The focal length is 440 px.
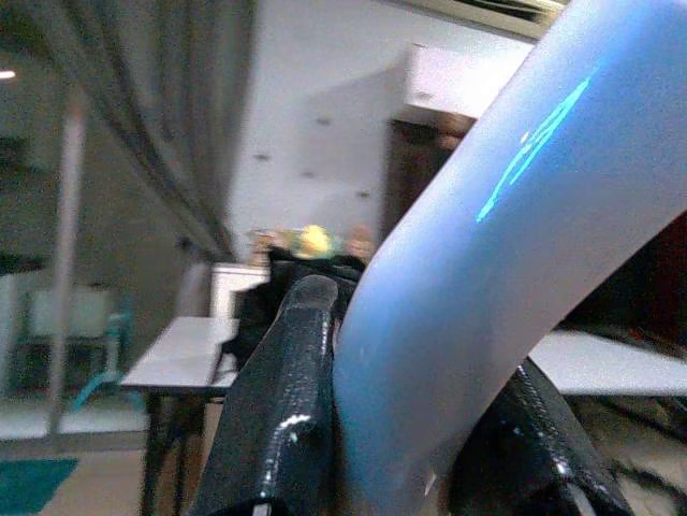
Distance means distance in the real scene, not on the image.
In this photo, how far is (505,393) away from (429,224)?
0.027 metres

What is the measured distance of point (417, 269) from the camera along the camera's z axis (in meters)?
0.059

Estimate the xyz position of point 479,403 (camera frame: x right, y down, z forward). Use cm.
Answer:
(1.9, 2.1, 6.0)

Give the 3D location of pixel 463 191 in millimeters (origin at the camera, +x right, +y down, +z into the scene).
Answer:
(16, -8, 60)

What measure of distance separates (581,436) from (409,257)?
0.033 m

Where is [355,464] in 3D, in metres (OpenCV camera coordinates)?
(0.002, 0.029, 0.060)

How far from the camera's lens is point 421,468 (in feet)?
0.199

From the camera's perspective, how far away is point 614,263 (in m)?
0.064

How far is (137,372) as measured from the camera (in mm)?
846

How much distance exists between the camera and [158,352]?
0.912m

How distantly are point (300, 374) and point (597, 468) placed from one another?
0.040m

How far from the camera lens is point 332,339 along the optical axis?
0.070 meters

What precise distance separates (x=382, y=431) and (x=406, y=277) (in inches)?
0.82

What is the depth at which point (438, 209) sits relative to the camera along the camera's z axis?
2.38 inches

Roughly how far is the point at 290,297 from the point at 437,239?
36 mm

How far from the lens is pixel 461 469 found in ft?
0.210

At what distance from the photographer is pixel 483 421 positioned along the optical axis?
63 millimetres
